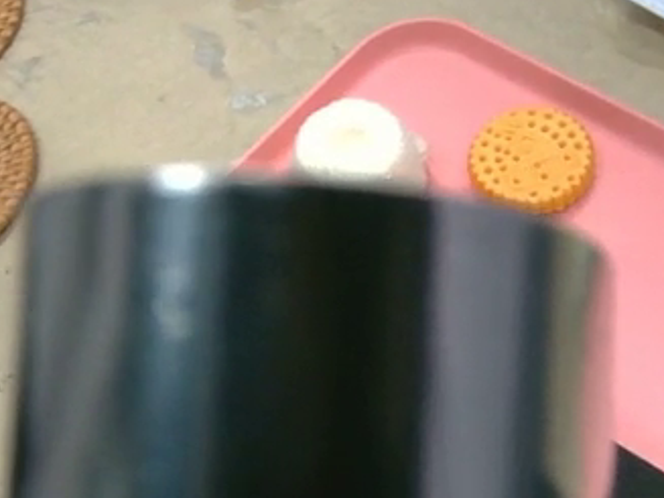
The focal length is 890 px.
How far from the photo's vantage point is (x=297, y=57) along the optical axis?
16.02 inches

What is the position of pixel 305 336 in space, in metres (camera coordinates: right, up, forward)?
(-0.002, -0.007, 0.068)

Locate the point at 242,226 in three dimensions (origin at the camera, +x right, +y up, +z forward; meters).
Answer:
(-0.007, 0.002, 0.069)

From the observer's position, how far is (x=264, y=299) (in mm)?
68

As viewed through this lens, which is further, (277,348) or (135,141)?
(135,141)

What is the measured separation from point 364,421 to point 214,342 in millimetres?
13

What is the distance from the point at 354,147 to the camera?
1.100ft

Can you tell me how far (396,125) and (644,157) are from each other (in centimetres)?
9.8

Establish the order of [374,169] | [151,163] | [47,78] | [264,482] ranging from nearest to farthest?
[264,482] < [374,169] < [151,163] < [47,78]

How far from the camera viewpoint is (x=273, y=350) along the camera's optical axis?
67 millimetres

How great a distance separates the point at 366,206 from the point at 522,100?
31.0 centimetres

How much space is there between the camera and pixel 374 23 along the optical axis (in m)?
0.409

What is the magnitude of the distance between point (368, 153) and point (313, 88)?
7.4 cm

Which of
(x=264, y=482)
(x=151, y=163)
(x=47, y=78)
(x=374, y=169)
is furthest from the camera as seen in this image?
(x=47, y=78)

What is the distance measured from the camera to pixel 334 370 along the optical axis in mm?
67

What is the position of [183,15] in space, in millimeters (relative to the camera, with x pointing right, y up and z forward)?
(-71, 112, 437)

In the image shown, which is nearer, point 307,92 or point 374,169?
point 374,169

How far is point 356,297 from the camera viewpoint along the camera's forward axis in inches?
2.71

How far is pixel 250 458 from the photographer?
0.216 feet

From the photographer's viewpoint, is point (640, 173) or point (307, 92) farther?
point (307, 92)

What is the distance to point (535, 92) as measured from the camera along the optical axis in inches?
14.37

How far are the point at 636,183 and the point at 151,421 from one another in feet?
0.983

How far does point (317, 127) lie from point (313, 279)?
0.280 meters
